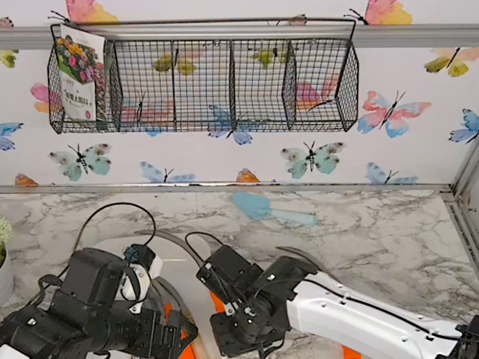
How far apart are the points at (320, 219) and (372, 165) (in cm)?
20.9
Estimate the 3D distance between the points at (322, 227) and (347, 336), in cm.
63.2
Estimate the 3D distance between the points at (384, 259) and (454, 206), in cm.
28.0
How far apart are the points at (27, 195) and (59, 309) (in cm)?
73.2
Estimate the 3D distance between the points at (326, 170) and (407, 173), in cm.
20.2
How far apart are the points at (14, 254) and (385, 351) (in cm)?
83.6
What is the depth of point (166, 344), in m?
0.673
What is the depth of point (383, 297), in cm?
103.9
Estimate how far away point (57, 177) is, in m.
1.256
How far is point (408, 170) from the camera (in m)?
1.242
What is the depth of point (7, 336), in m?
0.531
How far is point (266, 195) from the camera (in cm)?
122.6
